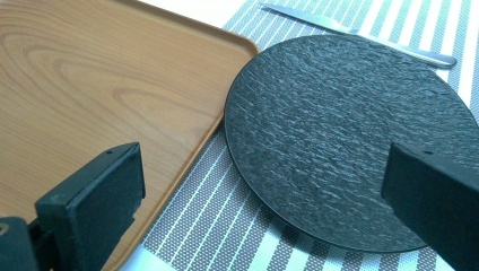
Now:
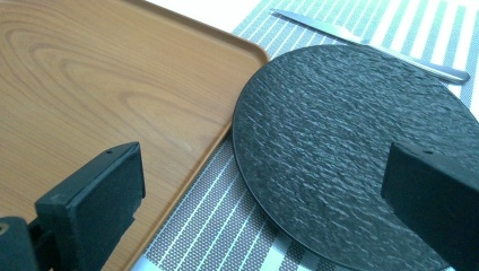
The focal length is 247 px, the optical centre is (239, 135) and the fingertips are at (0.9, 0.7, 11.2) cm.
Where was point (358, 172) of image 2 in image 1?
[349, 156]
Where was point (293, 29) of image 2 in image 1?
[282, 22]
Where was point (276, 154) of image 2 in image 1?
[268, 142]
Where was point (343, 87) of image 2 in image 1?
[333, 76]
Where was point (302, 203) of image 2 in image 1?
[294, 188]
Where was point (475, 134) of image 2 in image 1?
[461, 115]
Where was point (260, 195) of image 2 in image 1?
[253, 182]
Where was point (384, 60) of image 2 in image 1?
[372, 48]
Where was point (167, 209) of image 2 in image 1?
[163, 200]
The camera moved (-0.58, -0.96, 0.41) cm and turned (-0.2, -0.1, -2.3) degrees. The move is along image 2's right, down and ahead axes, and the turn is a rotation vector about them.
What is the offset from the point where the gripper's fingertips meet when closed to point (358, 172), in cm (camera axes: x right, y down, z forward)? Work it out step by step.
Match in image 1: (349, 156)
Lens distortion: small
Without the rotation = (349, 156) rotated by (0.2, 0.1, 2.3) degrees = (349, 160)
Shift in y = 160 - 172 = -12 px
Pixels from centre = 160 - 135 = 25 px
Depth = (focal length * move down - pixels from centre * move ahead) / shift = (247 * (-0.96) - 25 * 0.41) / (-12) = (-237.12 - 10.25) / (-12) = -247.37 / (-12) = 20.6 cm
Right of the camera: about 10.1 cm
Down from the camera: about 3.1 cm
From the fingertips = (right, down, depth) - fingertips = (10.1, 3.1, 20.6) - (0.9, 0.7, 11.2) = (9.2, 2.4, 9.4) cm
If I closed now, would that point be between the fingertips? no
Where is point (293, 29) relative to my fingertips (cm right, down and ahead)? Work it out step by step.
Match in image 1: (282, 22)
Lens distortion: small
Without the rotation = (282, 22) rotated by (0.2, 0.1, 2.3) degrees = (287, 23)
Shift in x = 287 - 293 = -6 px, too small to triangulate
Estimated depth: about 30.3 cm
Right of the camera = (x - centre x) * depth / focal length = (293 - 239) * 30.3 / 247 = 6.6 cm
Down from the camera = (y - centre y) * depth / focal length = (29 - 135) * 30.3 / 247 = -13.0 cm
From the fingertips = (right, down, depth) - fingertips = (6.6, -13.0, 30.3) - (0.9, 0.7, 11.2) = (5.7, -13.7, 19.1) cm
If I closed now, would that point be between the fingertips? no
